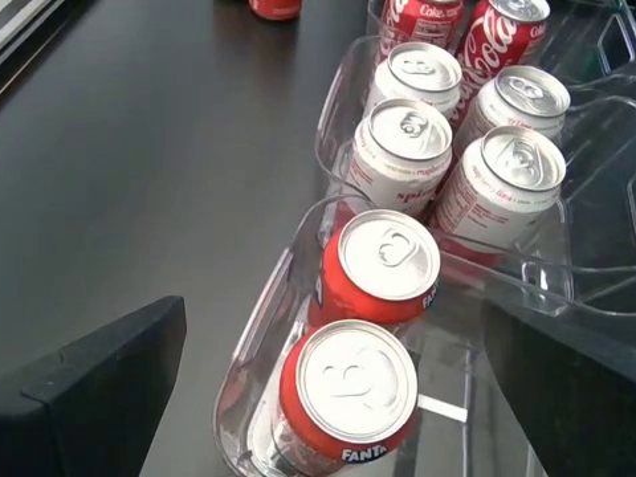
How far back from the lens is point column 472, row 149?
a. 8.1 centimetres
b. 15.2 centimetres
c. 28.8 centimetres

c.

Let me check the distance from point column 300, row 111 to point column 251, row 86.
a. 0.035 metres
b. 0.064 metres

b.

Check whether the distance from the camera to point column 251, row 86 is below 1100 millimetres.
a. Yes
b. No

a.

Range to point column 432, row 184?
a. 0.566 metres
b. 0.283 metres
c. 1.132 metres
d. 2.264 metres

b.

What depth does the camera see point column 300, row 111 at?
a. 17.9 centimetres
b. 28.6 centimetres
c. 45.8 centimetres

c.

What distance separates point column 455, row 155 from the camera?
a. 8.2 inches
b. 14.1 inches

b.

